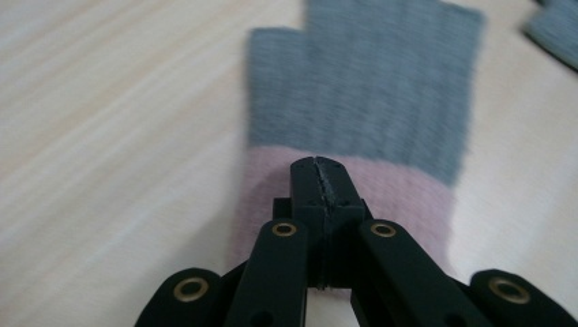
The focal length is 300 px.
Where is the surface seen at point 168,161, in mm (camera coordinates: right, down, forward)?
(-52, -1, 129)

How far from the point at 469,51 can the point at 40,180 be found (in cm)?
21.6

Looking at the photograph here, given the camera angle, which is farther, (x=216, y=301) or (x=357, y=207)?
(x=357, y=207)

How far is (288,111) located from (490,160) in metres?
0.097

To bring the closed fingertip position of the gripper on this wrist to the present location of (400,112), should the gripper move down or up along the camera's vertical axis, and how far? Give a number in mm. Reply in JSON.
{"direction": "up", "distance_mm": 31}

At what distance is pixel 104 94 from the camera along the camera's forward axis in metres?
0.138

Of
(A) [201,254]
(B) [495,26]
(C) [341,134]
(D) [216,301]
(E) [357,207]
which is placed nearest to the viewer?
(D) [216,301]

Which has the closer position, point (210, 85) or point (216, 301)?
point (216, 301)

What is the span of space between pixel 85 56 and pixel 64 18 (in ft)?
0.091

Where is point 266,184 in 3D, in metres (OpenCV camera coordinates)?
(-0.009, 0.009, 0.128)

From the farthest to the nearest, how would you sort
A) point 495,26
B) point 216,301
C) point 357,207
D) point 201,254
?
point 495,26, point 201,254, point 357,207, point 216,301

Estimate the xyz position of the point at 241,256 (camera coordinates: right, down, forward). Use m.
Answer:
(-0.018, 0.038, 0.118)

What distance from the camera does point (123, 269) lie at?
0.114m

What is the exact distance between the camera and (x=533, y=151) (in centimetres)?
14.0

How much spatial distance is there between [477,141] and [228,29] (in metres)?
0.136

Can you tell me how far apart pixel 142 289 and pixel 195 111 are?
0.255 ft

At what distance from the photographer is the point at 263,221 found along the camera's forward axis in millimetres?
121

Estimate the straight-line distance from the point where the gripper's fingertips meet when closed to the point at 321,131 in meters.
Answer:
0.033

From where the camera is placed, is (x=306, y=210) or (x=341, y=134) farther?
(x=341, y=134)

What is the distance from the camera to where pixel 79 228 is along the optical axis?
11.8 centimetres

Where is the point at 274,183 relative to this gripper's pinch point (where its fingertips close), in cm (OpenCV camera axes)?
(-1.6, 0.2, 1.5)

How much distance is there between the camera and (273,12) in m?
0.158

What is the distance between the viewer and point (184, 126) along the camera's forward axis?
13.4 cm

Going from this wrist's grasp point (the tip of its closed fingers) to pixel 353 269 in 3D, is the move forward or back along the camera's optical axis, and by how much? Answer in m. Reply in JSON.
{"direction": "back", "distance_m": 0.037}

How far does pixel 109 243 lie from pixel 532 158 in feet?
0.626

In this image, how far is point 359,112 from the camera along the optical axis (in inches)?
5.57

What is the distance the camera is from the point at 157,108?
137 millimetres
